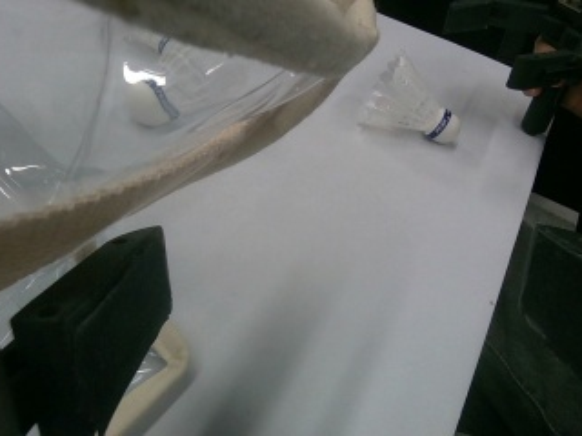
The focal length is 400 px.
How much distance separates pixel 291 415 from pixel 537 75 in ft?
0.87

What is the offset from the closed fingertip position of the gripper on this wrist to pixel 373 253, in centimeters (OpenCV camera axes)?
(3.5, 1.3, 11.6)

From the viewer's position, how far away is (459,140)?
343 millimetres

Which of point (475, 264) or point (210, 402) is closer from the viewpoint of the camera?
point (210, 402)

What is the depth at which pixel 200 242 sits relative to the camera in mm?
210

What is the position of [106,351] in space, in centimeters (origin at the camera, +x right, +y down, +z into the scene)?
(-3.0, 2.2, 6.5)

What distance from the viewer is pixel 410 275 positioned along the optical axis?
0.22m

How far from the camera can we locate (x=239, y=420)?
153 mm

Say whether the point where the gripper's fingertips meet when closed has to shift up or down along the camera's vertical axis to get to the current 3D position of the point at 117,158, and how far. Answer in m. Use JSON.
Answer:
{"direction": "up", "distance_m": 0.044}

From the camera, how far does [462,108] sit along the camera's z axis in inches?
15.38

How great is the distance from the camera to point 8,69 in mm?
282

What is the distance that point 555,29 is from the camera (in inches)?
12.16

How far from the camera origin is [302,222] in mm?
236

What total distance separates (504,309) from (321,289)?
0.942 ft

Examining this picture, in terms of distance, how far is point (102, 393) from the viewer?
2.52 inches

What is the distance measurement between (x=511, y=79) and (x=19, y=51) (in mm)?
360

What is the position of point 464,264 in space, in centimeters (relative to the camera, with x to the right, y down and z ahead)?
(10.6, 2.8, 23.7)

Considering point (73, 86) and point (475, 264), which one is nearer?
point (475, 264)

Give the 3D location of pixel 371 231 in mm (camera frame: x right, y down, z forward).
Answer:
(50, 8, 242)

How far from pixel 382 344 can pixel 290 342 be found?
0.149ft

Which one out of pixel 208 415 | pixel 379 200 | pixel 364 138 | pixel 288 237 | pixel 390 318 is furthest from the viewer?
pixel 364 138

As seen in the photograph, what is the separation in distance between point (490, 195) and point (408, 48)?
0.26 meters

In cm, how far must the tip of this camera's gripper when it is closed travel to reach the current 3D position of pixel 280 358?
8.3

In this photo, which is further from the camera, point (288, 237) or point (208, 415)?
point (288, 237)

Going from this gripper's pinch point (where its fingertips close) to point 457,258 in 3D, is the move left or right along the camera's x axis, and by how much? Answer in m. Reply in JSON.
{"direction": "right", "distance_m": 0.089}

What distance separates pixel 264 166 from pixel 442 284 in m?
0.13

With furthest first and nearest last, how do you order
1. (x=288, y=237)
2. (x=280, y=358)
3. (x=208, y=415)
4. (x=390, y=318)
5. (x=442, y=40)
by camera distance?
(x=442, y=40) → (x=288, y=237) → (x=390, y=318) → (x=280, y=358) → (x=208, y=415)
